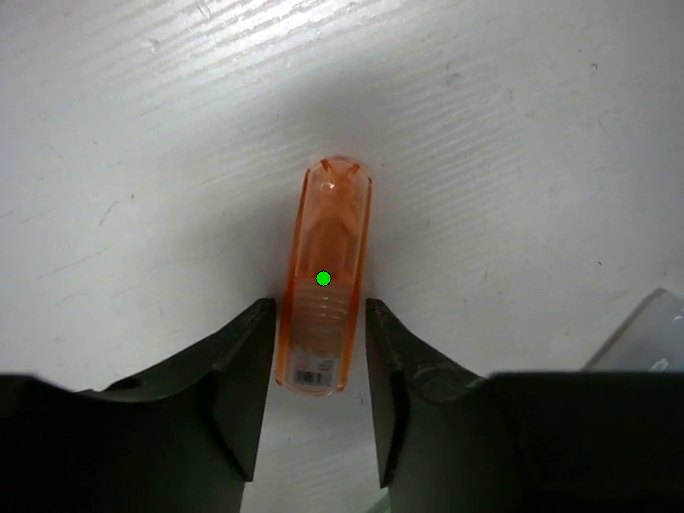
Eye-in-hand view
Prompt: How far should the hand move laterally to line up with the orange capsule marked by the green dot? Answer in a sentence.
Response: The side-to-side move that centers the gripper on the orange capsule marked by the green dot is 0.2 cm right.

